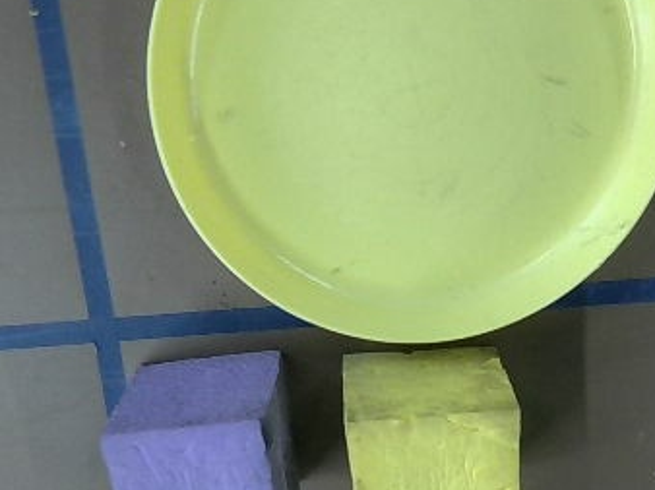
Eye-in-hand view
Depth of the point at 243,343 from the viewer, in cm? 36 centimetres
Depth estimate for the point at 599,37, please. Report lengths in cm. 32 centimetres
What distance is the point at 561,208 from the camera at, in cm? 33 centimetres
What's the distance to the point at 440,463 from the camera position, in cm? 31 centimetres
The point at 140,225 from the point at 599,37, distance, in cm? 18 centimetres
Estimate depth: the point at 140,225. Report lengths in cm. 35 centimetres
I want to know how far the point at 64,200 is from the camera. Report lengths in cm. 35 centimetres
